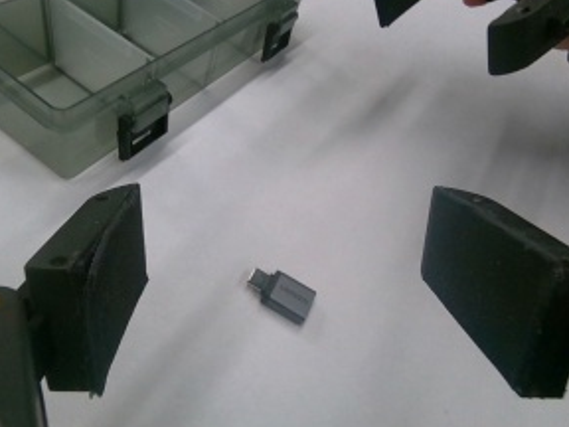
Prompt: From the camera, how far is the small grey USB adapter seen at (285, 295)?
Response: 17 cm

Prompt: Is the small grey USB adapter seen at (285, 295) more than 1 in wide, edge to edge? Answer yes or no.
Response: no

